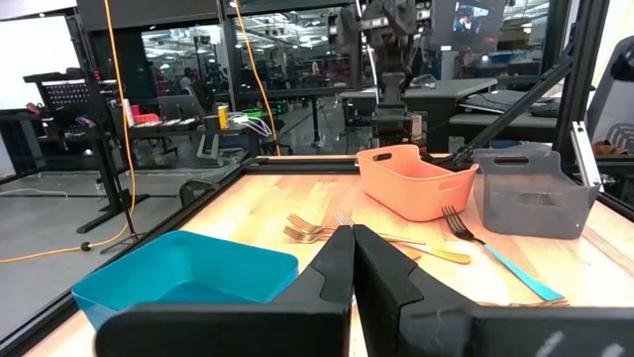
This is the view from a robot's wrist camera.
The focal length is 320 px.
How much up or down, in end-effector terms, separates the jaws' aim from the blue container seen at column 188, row 268, in centimeters? Leave out the unit. Count up as positive.
Answer: -18.2
Are the gripper fingertips closer than 70 cm to the fork seen at column 459, row 228? Return a boolean.
Answer: true
Guess how far the orange container seen at column 417, row 187 is from the lens. (Unit: centimeters) Leave out the unit.
Answer: 49.0
How should I move, left or right, to get my gripper in line with the orange container seen at column 417, row 187?
Answer: right
What forward distance along the gripper's axis separates the fingertips from the blue container seen at column 188, row 268, in centimeters? Leave out the unit.
Answer: 24.1
